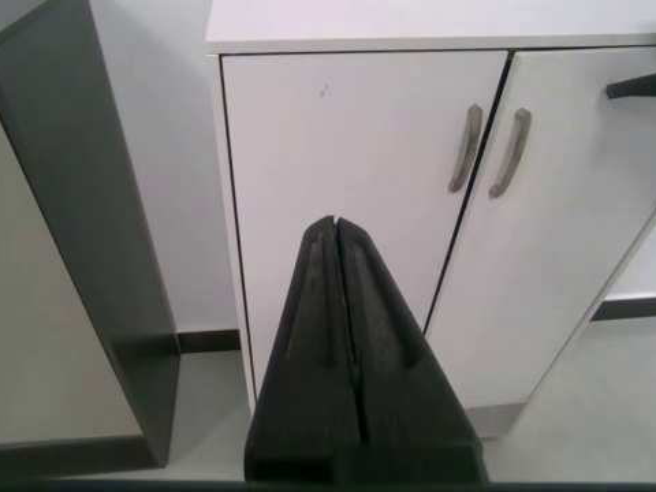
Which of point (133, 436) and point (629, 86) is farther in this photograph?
point (133, 436)

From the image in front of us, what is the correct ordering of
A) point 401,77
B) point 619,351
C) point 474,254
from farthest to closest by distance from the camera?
point 619,351, point 474,254, point 401,77

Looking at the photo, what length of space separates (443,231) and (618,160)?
184mm

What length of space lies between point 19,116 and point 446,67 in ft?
1.177

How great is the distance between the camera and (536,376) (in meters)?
0.744

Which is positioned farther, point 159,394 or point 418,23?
point 159,394

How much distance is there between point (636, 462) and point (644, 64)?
2.639 feet

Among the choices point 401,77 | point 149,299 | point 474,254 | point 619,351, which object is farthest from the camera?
point 619,351

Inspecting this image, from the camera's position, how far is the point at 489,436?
86.7 cm

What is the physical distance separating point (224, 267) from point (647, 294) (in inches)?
39.55

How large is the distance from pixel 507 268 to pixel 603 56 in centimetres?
24.7

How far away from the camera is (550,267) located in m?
0.563

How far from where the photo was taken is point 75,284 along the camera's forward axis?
0.470 m

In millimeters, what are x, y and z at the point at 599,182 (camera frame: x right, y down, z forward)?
(281, -66, 483)

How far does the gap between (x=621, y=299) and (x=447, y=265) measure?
2.646ft

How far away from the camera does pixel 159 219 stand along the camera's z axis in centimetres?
73.1

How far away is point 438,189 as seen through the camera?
0.451m

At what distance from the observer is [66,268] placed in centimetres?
45.3

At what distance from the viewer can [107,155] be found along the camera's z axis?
56.1 centimetres

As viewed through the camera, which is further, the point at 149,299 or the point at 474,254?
the point at 149,299

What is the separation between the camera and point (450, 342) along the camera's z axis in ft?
2.113

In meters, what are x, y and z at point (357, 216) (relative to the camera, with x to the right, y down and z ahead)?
(0.028, -0.030, 0.455)

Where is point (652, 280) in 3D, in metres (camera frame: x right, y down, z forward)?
(0.751, 0.081, 1.081)
